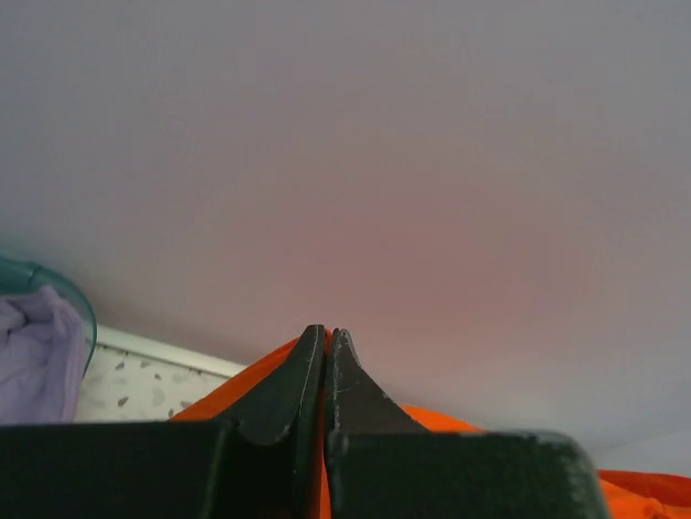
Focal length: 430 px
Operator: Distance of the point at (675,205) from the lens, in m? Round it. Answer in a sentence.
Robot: The point at (675,205) has a depth from the camera of 0.32 meters.
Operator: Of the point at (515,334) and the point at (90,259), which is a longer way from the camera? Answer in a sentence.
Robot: Of the point at (515,334) and the point at (90,259), the one farther from the camera is the point at (515,334).
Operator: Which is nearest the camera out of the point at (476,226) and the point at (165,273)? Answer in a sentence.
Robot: In this photo, of the point at (476,226) and the point at (165,273), the one closer to the camera is the point at (476,226).
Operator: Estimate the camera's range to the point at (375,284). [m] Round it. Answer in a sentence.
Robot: The point at (375,284) appears at a camera distance of 0.42 meters.
